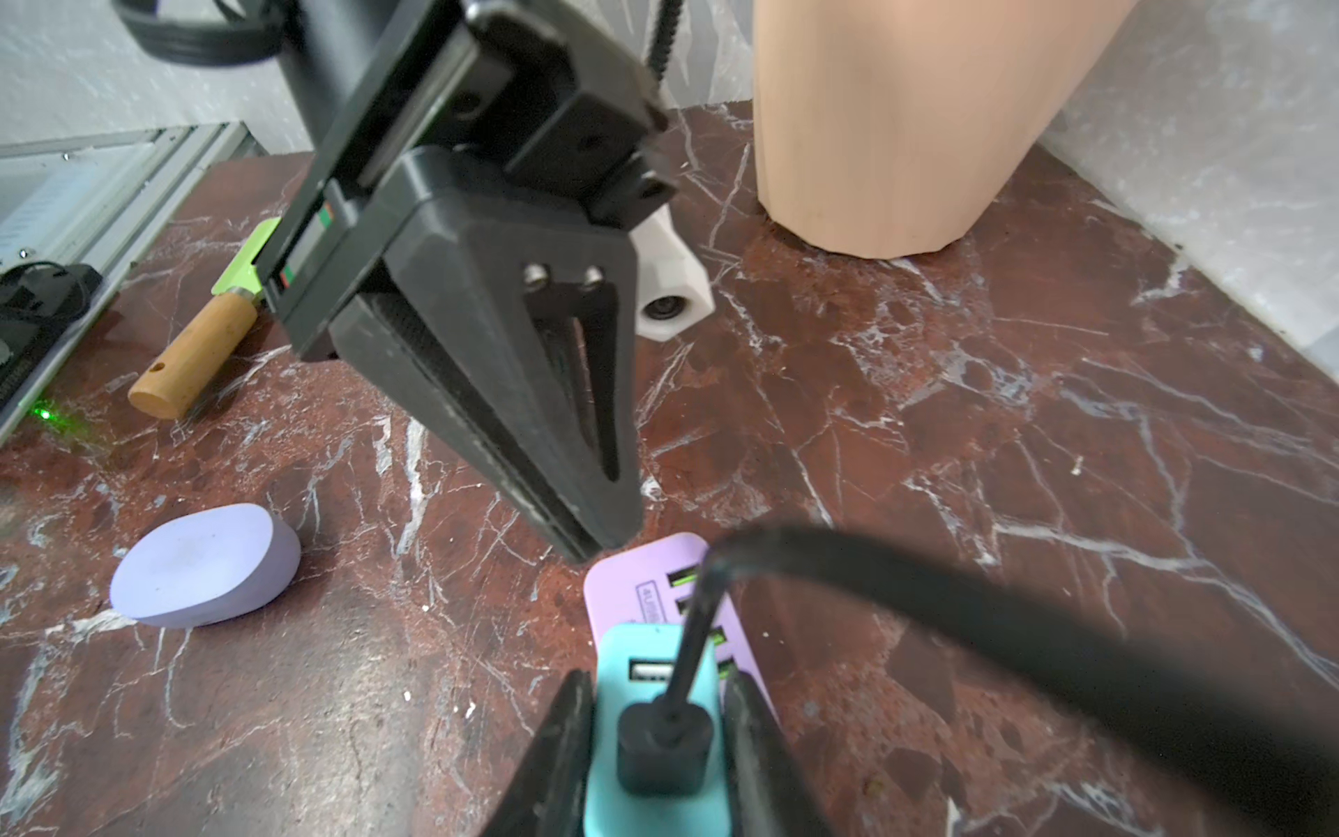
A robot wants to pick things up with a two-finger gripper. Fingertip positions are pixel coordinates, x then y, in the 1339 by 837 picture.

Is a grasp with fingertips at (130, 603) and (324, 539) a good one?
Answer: Yes

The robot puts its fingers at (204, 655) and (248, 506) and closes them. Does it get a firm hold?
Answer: Yes

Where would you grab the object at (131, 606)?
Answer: [[205, 681], [259, 485]]

